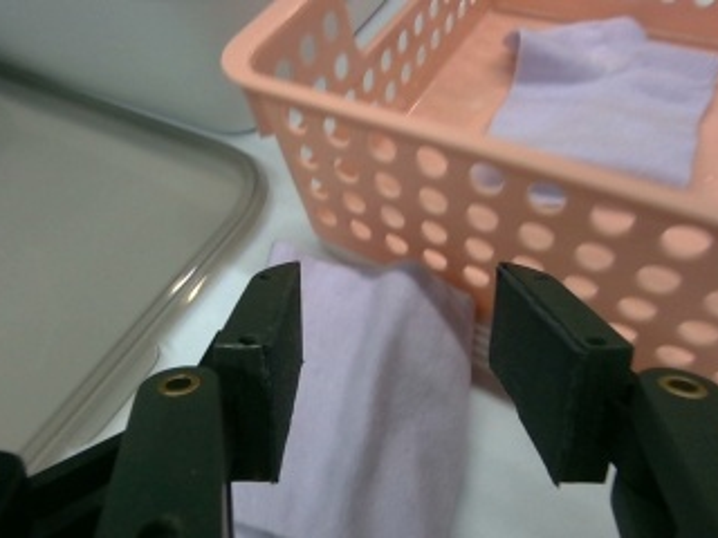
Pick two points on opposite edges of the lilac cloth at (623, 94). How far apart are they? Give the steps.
True size ≈ 8.1 cm
Endpoints: (517, 66), (701, 115)
Apparent size = √((701 - 517)² + (115 - 66)²) = 190 px
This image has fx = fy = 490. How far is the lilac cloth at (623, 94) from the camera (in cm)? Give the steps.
Distance = focal length × true size / apparent size = 490 × 8.1 / 190 = 20.9 cm
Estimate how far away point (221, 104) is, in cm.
23.2
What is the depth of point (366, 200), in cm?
15.9
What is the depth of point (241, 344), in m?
0.072
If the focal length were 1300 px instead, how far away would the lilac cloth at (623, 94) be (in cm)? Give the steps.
Distance = focal length × true size / apparent size = 1300 × 8.1 / 190 = 55.4 cm
